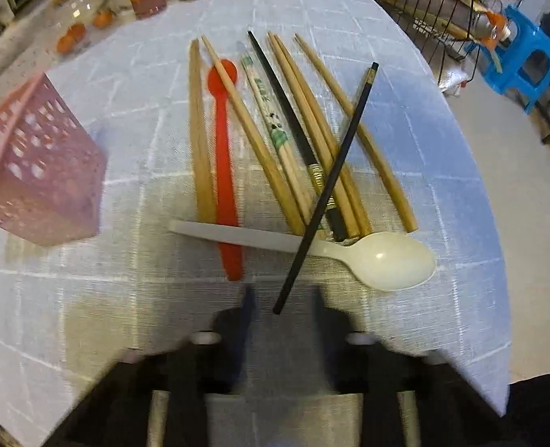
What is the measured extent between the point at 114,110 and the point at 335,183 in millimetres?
209

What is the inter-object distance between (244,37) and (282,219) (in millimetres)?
223

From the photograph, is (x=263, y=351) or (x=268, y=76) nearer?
(x=263, y=351)

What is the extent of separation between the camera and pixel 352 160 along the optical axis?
16.9 cm

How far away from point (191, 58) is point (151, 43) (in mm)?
89

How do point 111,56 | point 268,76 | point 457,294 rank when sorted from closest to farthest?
point 457,294, point 268,76, point 111,56

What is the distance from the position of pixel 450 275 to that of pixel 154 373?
181mm

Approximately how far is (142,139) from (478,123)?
88.3 cm

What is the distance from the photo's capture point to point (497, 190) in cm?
47.2

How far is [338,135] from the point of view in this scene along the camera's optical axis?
0.577 ft

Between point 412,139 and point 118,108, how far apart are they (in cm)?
26.6

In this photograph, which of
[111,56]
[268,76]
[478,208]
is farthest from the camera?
[111,56]

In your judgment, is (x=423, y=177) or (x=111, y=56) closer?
(x=423, y=177)

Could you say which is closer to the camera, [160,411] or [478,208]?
[160,411]

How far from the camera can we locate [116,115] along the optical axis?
0.18 metres

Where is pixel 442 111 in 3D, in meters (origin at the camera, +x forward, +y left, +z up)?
(0.197, -0.172, 0.118)

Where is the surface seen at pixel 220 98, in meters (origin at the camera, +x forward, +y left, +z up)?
(0.182, 0.045, 0.102)

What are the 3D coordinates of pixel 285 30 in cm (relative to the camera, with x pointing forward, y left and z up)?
(23.0, -0.9, 22.8)

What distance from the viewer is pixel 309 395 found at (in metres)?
0.12

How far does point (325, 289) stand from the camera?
0.454 ft

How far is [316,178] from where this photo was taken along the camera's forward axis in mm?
160

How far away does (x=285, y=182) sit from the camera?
161 mm

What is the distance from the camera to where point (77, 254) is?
5.45 inches
